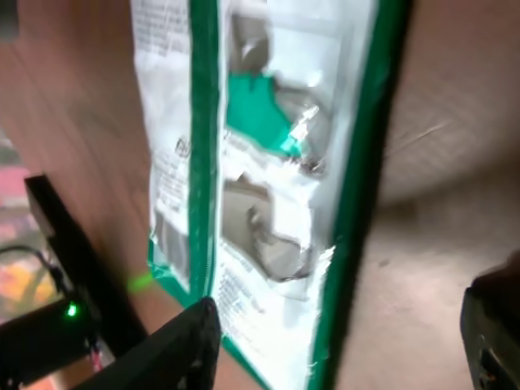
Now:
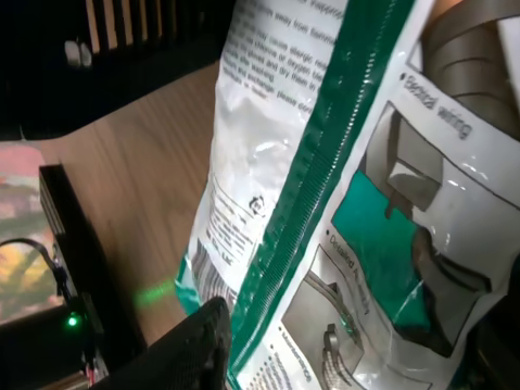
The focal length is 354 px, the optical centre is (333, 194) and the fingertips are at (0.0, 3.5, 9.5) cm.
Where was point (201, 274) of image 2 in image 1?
[163, 240]
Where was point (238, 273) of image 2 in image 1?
[183, 216]
